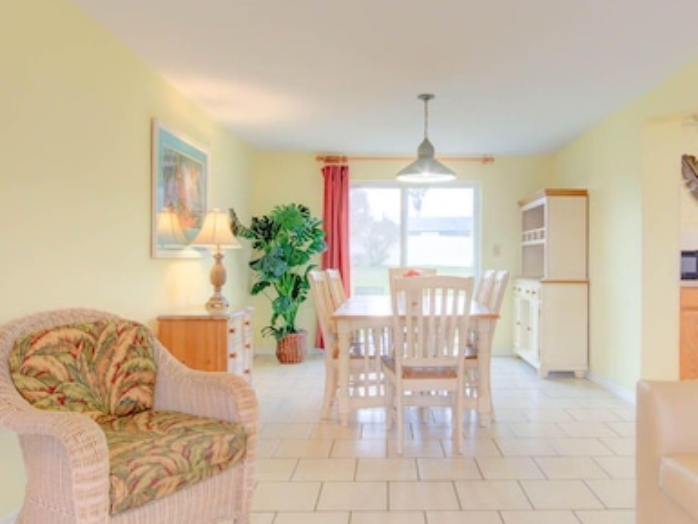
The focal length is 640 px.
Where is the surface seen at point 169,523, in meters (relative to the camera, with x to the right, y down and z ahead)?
(-0.58, 0.86, 2.12)

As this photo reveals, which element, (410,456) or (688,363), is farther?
(688,363)

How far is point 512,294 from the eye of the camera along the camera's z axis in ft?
22.7

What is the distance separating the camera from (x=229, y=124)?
228 inches

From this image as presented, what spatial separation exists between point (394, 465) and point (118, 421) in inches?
55.2

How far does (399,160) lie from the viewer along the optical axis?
7.09m

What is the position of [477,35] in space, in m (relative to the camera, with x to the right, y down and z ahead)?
(0.69, -1.20, 3.41)

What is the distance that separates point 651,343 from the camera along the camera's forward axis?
4268 millimetres

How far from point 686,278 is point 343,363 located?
9.33 feet

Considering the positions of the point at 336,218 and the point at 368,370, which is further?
the point at 336,218

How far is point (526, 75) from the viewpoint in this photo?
13.3 feet

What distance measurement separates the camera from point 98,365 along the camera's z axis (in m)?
2.55

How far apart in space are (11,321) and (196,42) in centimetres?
190

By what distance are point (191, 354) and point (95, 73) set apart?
1639mm

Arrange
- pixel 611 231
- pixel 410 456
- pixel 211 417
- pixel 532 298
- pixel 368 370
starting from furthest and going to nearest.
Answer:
pixel 532 298
pixel 611 231
pixel 368 370
pixel 410 456
pixel 211 417

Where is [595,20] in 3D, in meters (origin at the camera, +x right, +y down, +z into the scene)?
(1.23, -1.20, 3.14)

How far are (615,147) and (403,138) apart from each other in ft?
6.66

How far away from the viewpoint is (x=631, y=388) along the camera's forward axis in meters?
4.49

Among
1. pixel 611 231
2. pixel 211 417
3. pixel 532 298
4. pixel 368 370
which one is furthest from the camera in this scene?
pixel 532 298

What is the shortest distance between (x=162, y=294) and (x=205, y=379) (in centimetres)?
194

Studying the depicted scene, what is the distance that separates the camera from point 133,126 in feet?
12.9

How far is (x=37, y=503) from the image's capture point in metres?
2.15
